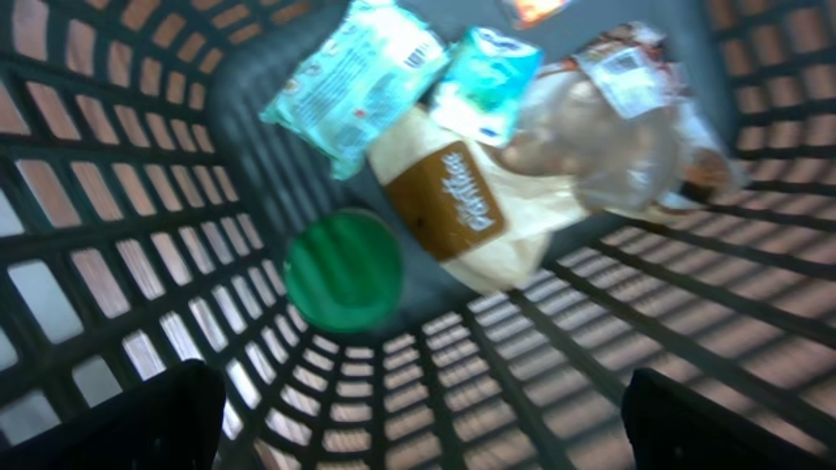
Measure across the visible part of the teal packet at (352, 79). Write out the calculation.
True size ≈ 6.8 cm
Edges: (317, 50), (398, 118)
Size in the image = sqrt((398 - 317)^2 + (118 - 50)^2) = 106 px
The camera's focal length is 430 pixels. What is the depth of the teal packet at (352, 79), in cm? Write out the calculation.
Distance = focal length * true size / size in the image = 430 * 6.8 / 106 = 27.6 cm
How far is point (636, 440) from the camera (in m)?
0.09
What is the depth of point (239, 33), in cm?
26.9
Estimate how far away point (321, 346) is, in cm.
29.0
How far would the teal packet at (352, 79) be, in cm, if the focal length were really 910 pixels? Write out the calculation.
Distance = focal length * true size / size in the image = 910 * 6.8 / 106 = 58.4 cm
